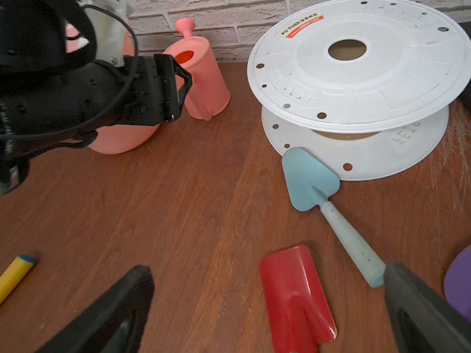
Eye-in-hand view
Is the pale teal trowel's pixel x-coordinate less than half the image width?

no

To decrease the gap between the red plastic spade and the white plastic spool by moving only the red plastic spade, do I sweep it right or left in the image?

right

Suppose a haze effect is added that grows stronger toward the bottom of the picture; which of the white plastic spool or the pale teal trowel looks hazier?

the pale teal trowel

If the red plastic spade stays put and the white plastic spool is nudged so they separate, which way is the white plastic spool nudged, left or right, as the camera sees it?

right

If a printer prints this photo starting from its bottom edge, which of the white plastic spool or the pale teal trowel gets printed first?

the pale teal trowel

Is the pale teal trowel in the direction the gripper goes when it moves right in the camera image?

yes

